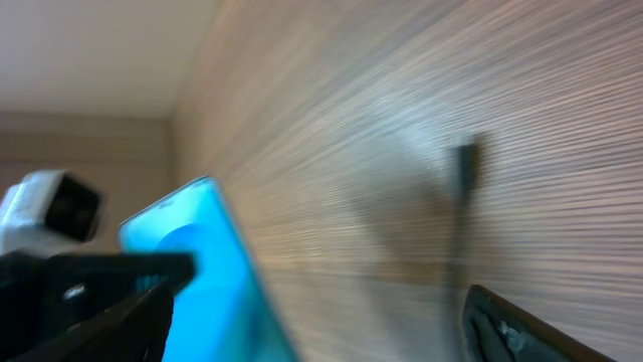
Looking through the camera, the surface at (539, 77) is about 0.151 m away.
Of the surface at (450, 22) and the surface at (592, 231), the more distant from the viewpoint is the surface at (450, 22).
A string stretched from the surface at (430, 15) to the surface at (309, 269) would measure 0.240 m.
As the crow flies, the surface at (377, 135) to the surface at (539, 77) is 0.107 m.
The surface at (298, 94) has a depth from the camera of 0.322 m.
